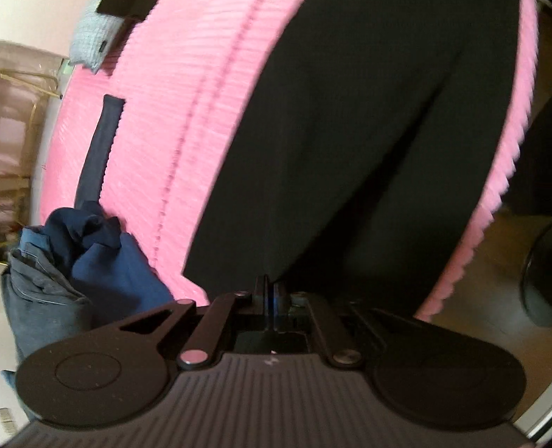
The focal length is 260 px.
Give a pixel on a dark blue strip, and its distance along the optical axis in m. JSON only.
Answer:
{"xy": [100, 146], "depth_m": 0.465}

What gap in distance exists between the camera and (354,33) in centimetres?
19.0

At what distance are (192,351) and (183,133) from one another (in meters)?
0.329

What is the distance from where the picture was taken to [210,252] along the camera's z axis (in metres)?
0.304

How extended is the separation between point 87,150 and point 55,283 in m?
0.380

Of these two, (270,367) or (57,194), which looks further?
(57,194)

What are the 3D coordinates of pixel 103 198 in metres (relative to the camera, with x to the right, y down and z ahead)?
(-0.363, -0.054, 0.465)

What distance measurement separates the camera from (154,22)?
0.393 m

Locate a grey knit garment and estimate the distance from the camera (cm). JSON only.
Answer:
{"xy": [93, 48], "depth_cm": 41.3}

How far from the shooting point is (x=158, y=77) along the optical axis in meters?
0.369

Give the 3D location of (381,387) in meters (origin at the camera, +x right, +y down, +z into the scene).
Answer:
(0.024, 0.038, 0.049)

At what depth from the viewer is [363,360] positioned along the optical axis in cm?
6.0

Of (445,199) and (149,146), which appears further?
(149,146)

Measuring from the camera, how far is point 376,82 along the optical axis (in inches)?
7.38

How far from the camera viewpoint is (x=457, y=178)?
16.9cm

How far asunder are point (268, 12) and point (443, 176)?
0.290 meters

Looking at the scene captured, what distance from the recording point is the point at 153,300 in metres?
0.355

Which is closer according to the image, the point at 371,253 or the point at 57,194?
the point at 371,253

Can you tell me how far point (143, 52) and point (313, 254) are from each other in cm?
52.0

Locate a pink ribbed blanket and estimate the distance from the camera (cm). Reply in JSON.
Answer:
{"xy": [178, 118], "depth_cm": 33.9}
